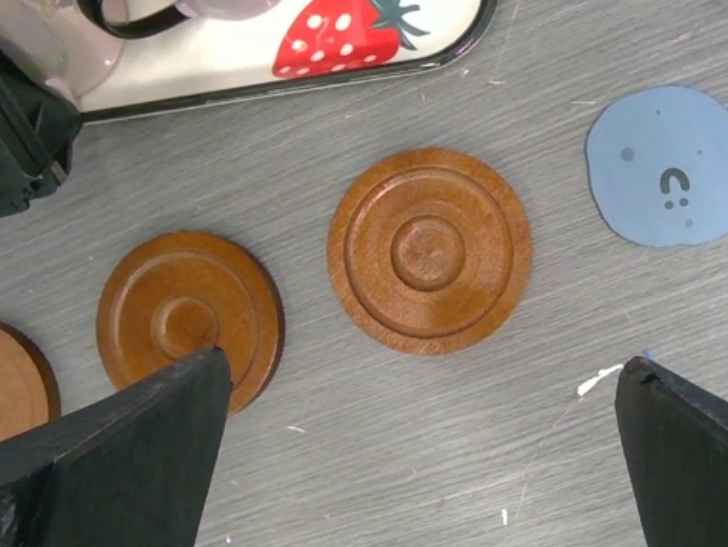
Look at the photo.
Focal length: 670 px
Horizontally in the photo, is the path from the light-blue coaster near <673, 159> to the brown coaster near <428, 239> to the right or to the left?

left

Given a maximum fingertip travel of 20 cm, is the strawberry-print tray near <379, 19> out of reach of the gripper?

Yes

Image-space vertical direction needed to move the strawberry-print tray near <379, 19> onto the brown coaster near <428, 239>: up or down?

down

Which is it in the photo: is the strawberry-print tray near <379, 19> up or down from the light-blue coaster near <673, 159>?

up

